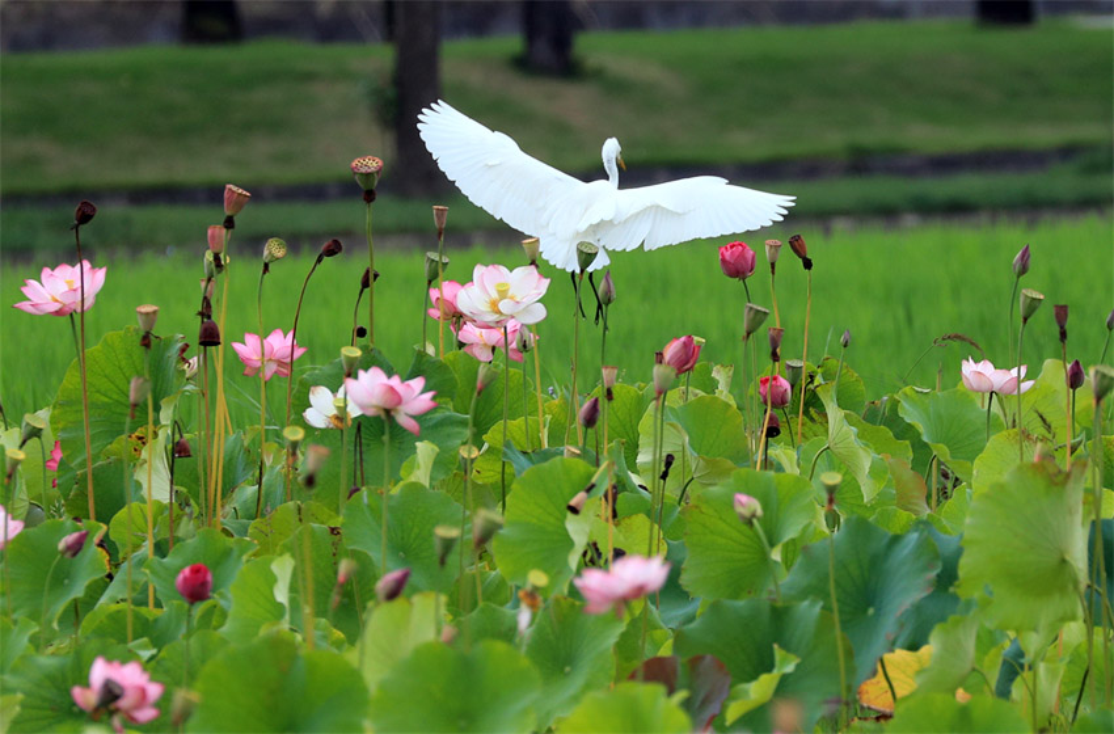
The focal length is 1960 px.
Question: length the large round lotus leaf at column 110, row 393 please
Answer: close to 0.44 m

Question: How far away does the pink lotus flower at column 62, row 290 sit from the point where this was shot?
Answer: Maybe 4.27 m.

Question: What's the overall length of the pink lotus flower at column 62, row 290?
Answer: 0.21 m or so.

